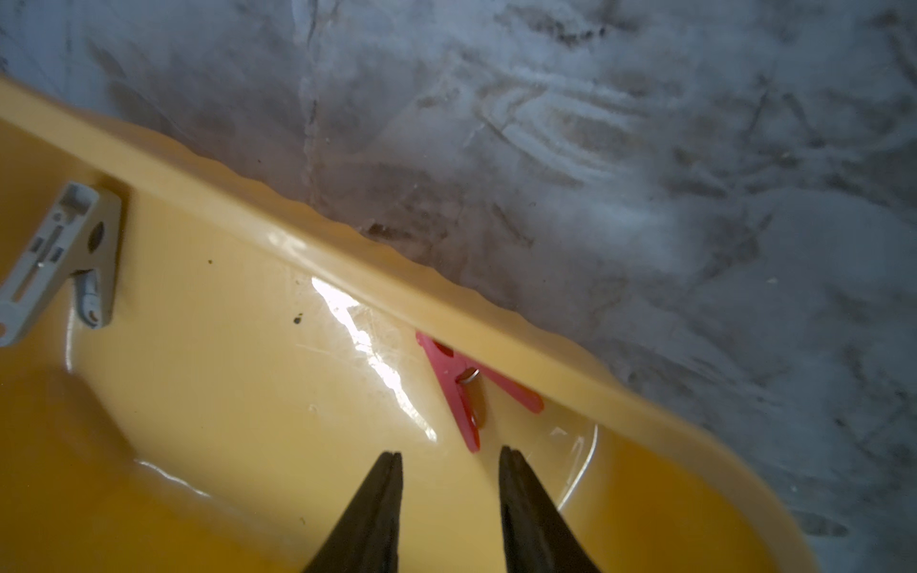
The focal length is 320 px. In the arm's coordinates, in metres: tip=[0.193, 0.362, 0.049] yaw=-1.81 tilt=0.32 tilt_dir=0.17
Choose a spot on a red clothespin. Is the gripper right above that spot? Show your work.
Red clothespin: pixel (456, 368)
Spot straight below the gripper: (463, 417)
Offset right in the picture ≈ -0.002 m
Offset up in the picture ≈ 0.018 m
Picture right, in the arm's axes = (cos(yaw), sin(yaw)) = (cos(-1.81), sin(-1.81)) = (-0.237, -0.972)
Picture up, in the arm's axes = (-sin(yaw), cos(yaw)) = (0.972, -0.237)
Move = offset right · picture right + offset up · picture up = -0.002 · (-0.237, -0.972) + 0.018 · (0.972, -0.237) = (0.018, -0.002) m
Target = tip + move = (0.193, 0.362) + (0.018, -0.002) = (0.211, 0.360) m
Distance to move = √(0.018² + (-0.002)²) = 0.018 m
Lined up (within 0.02 m)? 0.018 < 0.02, so yes
